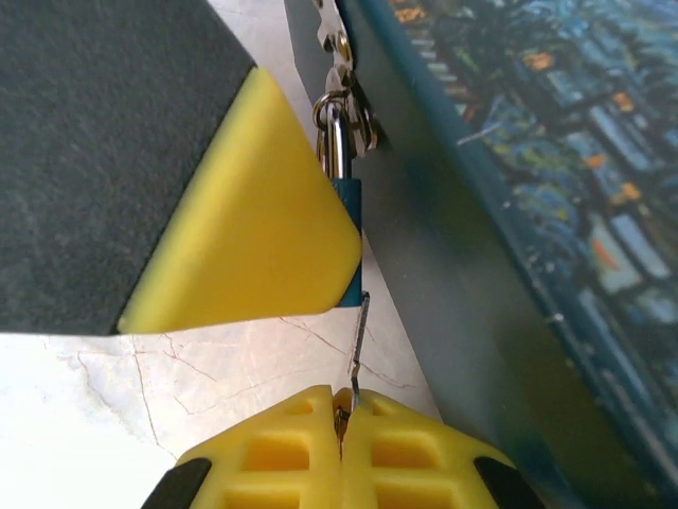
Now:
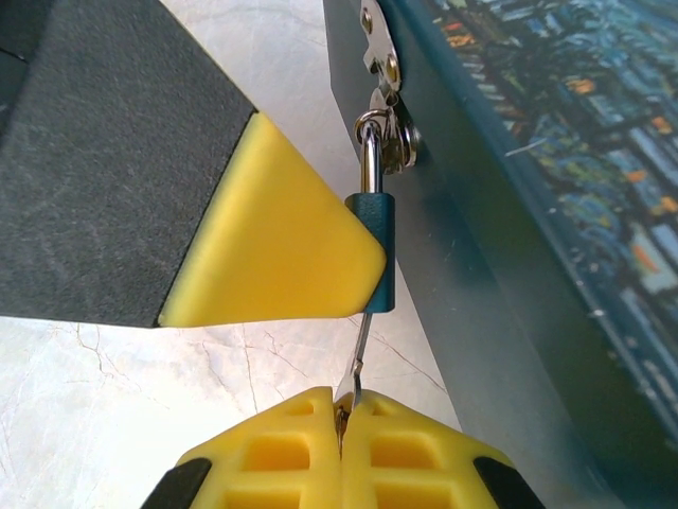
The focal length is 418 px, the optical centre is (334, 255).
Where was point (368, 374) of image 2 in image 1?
[289, 368]
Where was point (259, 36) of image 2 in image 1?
out of view
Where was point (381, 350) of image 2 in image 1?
[303, 338]
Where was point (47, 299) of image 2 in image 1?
out of view
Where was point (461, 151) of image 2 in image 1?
moved
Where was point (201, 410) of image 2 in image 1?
[79, 441]
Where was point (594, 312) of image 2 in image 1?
moved
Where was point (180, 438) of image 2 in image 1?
[49, 482]
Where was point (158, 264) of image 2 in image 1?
moved
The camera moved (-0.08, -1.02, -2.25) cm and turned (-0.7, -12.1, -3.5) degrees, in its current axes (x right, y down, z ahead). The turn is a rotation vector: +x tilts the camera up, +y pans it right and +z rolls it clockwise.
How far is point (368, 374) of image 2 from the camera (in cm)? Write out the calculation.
Same point in image 1: (289, 368)
Lens distortion: small
With the camera's turn undone = (289, 368) rotated by (0.7, 12.1, 3.5) degrees = (371, 362)
Disparity in y = 362 - 374 = -12 px
Pixels from centre = 362 - 255 = 107 px
Depth = (focal length * move down - pixels from centre * move ahead) / disparity = (418 * (-1.02) - 107 * (-2.25)) / (-12) = (-426.36 - (-240.75)) / (-12) = -185.61 / (-12) = 15.5 cm
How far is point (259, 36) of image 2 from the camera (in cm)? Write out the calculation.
Same point in image 1: out of view, so can't triangulate
Depth: about 26.7 cm
